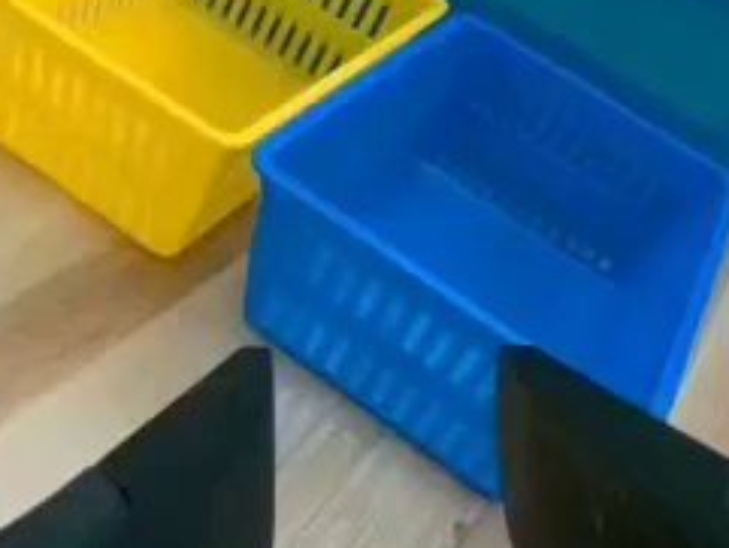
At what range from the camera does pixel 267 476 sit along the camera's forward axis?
0.301ft

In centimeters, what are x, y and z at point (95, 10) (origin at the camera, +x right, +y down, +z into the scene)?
(-9.5, -9.2, 33.4)

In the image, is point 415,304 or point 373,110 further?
point 373,110

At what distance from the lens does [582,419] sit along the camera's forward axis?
0.087 metres

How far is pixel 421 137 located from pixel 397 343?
13.6 cm

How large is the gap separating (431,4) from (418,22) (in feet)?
0.086

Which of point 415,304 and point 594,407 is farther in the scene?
point 415,304

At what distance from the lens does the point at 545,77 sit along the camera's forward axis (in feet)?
1.118

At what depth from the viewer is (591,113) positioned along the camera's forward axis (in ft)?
1.112

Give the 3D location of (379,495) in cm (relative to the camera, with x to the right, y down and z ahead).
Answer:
(0.3, 5.5, 24.9)

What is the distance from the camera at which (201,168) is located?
241 mm

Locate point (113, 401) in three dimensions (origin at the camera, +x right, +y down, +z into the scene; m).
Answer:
(-0.061, 0.031, 0.237)

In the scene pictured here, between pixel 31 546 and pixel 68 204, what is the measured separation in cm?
22.8

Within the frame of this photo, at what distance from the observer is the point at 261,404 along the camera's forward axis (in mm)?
91

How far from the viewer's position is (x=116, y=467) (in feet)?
0.249

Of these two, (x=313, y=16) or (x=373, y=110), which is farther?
(x=313, y=16)

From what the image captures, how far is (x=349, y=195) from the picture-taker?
31.9 centimetres

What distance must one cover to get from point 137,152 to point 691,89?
0.343 metres

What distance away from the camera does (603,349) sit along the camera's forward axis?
0.320 metres

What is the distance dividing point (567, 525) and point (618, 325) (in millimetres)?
243

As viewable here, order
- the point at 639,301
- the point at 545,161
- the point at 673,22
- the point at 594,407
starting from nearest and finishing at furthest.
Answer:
the point at 594,407
the point at 639,301
the point at 545,161
the point at 673,22

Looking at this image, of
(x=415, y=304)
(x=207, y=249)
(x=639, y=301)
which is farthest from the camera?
(x=639, y=301)

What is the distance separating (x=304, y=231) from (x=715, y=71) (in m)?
0.335
